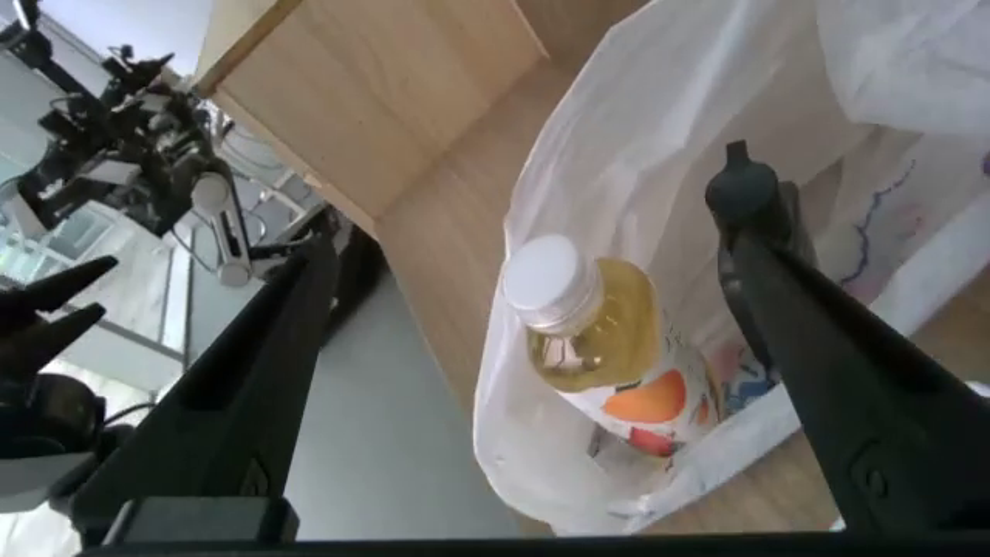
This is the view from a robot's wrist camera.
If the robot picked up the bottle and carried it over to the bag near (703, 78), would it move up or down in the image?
up
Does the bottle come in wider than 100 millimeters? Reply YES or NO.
NO.
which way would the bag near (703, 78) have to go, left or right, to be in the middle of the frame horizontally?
left
